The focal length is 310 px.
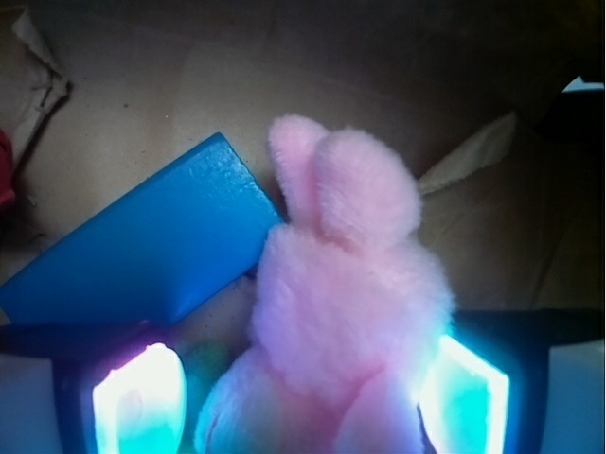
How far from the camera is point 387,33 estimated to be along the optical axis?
0.321ft

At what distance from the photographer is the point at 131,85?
0.089 metres

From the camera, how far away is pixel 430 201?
9.8 centimetres

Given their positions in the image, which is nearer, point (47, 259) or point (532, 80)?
point (47, 259)

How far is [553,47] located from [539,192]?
0.156ft

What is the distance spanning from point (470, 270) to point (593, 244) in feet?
0.146

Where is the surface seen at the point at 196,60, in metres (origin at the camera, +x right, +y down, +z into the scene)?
(-0.028, -0.053, 0.094)

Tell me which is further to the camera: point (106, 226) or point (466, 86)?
point (466, 86)

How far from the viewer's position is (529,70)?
0.095 m

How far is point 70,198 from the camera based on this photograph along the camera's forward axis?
8.2 centimetres

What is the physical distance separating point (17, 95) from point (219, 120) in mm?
59

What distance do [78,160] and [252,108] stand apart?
52 millimetres

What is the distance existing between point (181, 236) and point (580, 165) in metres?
0.131

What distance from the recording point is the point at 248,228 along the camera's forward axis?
79 millimetres

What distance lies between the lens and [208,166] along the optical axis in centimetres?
7.7

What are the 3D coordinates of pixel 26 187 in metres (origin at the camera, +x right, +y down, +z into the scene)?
(-0.071, -0.012, 0.080)

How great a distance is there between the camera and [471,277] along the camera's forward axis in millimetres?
98

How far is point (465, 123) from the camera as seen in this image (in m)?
0.105

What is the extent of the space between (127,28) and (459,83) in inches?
4.32

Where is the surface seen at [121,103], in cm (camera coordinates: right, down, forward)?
(-4.8, -3.7, 8.8)

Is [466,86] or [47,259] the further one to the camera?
[466,86]
